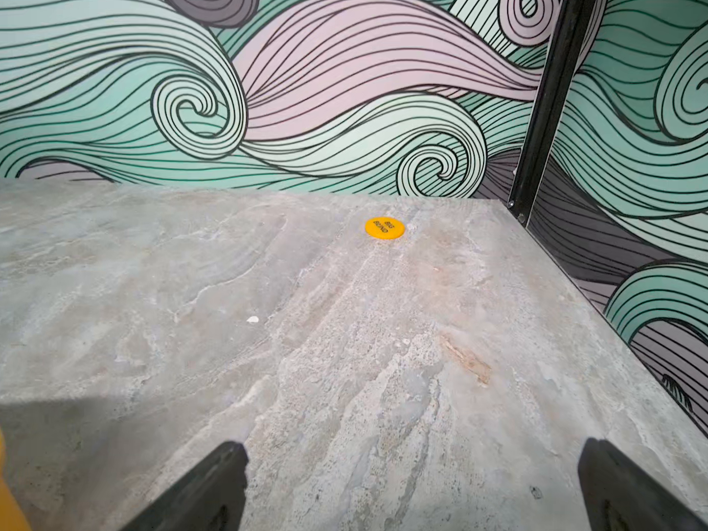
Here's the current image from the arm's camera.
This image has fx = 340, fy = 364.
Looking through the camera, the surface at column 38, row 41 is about 45.5 cm away.
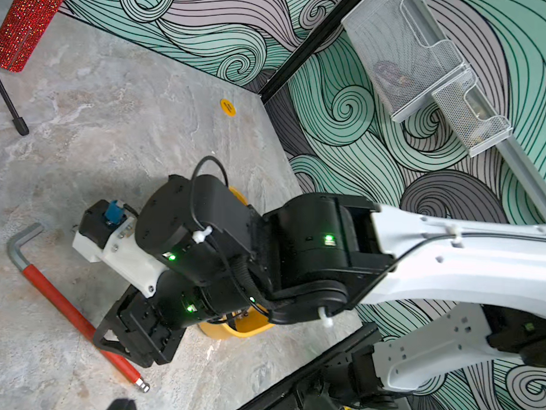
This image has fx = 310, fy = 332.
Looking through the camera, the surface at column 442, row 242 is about 25.6 cm away.
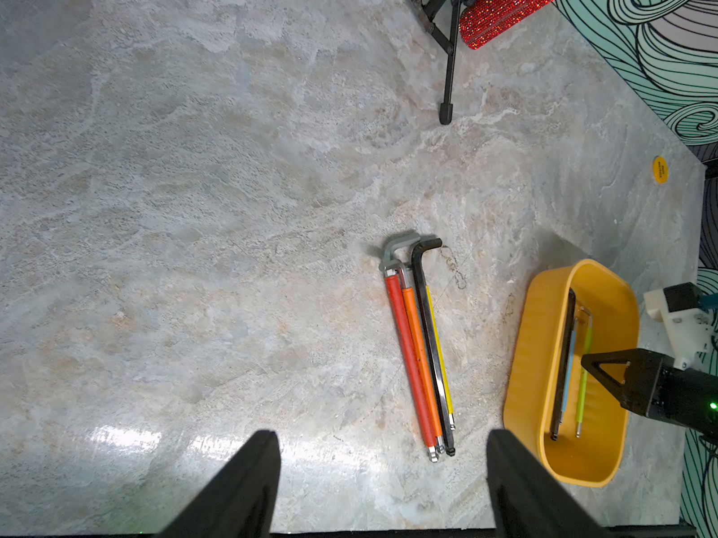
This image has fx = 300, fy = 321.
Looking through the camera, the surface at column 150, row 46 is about 26.3 cm away.
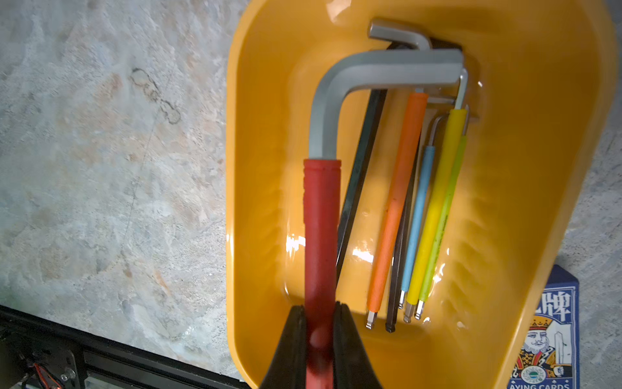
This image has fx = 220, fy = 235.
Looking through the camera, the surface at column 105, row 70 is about 19.2 cm away.
